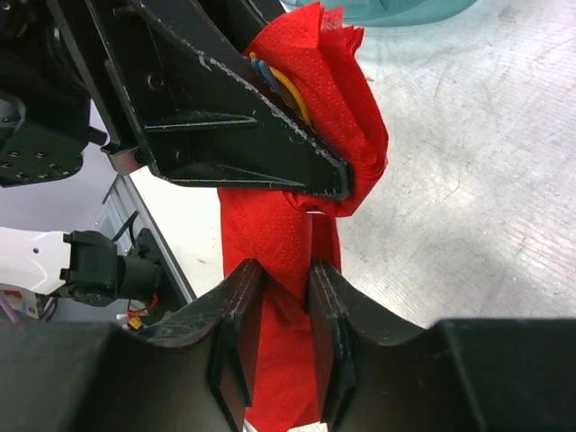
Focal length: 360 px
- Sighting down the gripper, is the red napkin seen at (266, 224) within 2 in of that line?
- yes
